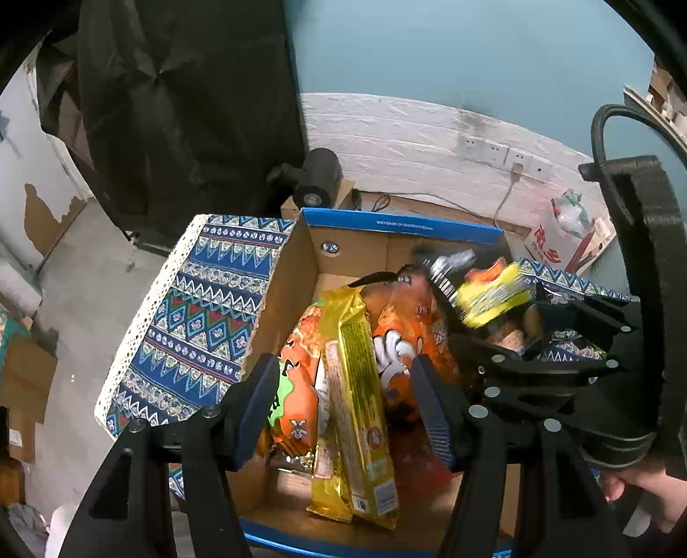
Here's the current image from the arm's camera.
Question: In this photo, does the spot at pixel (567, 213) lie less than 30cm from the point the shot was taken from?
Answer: no

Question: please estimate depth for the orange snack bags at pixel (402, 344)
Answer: 20.5cm

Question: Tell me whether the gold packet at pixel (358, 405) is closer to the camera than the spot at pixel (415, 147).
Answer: yes

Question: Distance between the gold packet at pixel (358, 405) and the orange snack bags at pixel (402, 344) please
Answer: 5.9cm

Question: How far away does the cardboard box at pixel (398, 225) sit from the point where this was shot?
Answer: 27.6cm

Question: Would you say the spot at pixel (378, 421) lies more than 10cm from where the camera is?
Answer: yes

